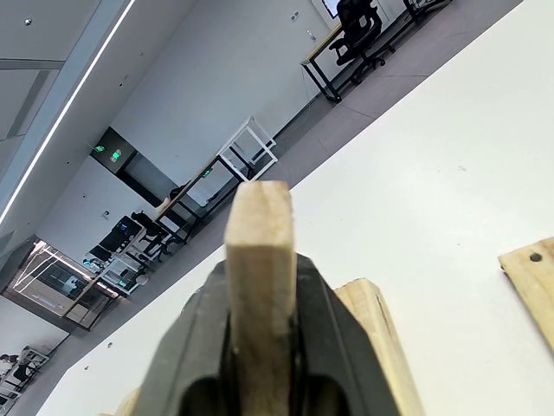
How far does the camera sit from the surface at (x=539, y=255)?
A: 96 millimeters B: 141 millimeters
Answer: B: 141 millimeters
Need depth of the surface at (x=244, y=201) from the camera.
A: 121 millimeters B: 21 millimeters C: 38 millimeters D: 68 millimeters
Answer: D: 68 millimeters
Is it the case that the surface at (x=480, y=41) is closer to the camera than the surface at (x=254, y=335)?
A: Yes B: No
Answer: B: No
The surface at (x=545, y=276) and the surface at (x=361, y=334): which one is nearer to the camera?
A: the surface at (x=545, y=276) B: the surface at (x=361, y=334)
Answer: B: the surface at (x=361, y=334)
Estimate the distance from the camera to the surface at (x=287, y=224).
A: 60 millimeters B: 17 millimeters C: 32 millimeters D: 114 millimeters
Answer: A: 60 millimeters
